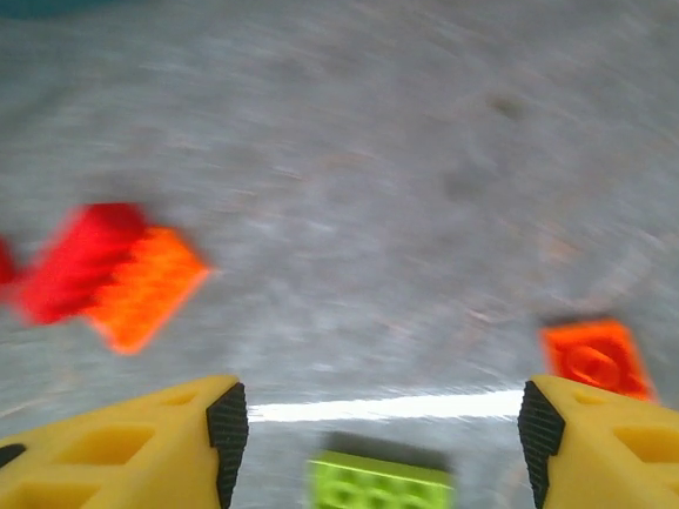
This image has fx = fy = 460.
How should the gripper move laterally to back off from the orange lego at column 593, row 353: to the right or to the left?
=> left
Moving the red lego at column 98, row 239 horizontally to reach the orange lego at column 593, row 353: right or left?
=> right
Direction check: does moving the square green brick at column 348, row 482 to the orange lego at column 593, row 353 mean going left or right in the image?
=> right
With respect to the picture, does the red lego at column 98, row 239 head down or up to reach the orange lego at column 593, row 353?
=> down
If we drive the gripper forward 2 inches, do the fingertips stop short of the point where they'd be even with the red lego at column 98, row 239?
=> yes
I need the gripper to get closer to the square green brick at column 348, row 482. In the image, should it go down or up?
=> down
